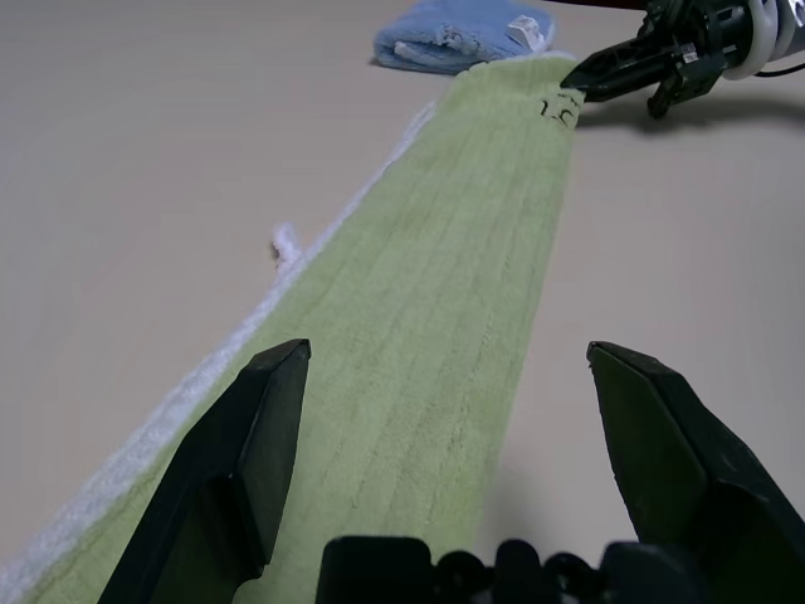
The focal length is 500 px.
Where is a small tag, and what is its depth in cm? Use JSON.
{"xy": [523, 30], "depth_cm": 32.4}
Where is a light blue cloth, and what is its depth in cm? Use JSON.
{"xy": [443, 37], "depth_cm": 34.0}
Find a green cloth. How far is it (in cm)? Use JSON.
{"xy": [415, 305], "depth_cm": 20.6}
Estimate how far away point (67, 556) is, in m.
0.139
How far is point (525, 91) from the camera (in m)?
0.334
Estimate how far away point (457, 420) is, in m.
0.171
